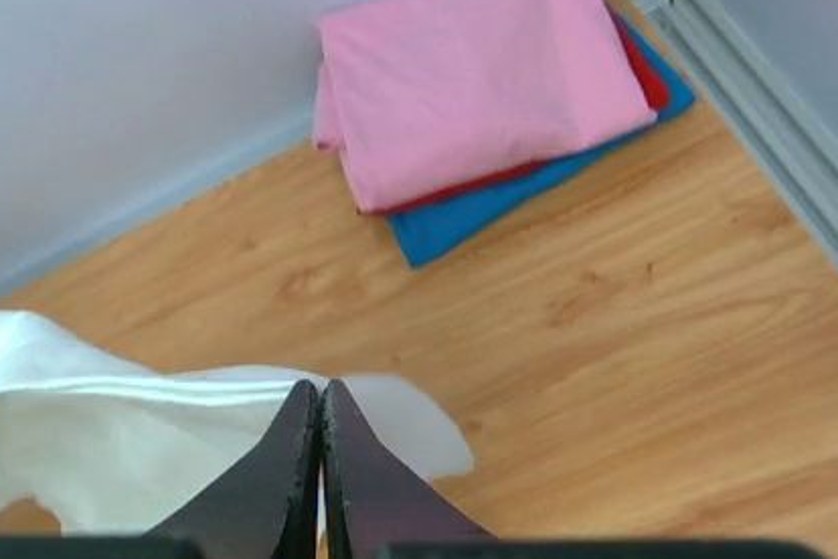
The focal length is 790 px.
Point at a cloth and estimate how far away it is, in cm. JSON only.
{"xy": [478, 73], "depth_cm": 59.4}
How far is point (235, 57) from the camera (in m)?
0.703
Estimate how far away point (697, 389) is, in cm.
51.6
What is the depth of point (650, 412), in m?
0.522
